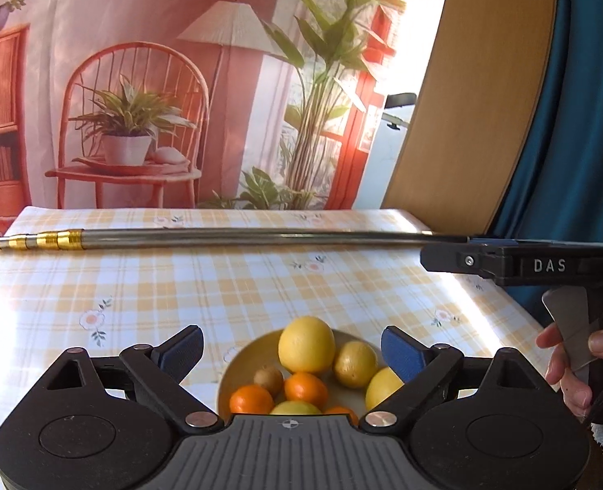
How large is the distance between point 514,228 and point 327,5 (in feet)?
2.540

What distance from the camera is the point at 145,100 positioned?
0.633 meters

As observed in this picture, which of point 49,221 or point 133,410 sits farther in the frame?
point 49,221

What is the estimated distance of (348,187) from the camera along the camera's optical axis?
3.141 feet

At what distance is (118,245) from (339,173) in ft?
2.284

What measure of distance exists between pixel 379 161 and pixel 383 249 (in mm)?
826

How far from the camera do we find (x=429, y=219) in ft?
2.663

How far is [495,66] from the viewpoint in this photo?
567 millimetres

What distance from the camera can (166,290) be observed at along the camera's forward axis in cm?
34.5

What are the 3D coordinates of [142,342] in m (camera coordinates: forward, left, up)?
(0.272, 0.163, -0.099)

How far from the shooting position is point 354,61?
0.742 metres

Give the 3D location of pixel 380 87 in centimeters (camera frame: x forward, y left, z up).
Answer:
(80.8, -23.8, 47.3)

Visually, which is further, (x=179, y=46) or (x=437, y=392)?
(x=179, y=46)

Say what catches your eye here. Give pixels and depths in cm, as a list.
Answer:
- large lemon (306, 344): 26.1 cm
- wooden panel (472, 116): 65.2 cm
- table (174, 291): 34.7 cm
- kiwi (269, 380): 24.7 cm
- pale yellow bowl (242, 359): 26.2 cm

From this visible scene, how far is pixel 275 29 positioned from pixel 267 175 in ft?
1.374

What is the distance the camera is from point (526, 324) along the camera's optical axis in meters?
0.450

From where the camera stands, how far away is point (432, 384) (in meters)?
0.072

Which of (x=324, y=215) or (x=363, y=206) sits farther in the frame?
(x=363, y=206)
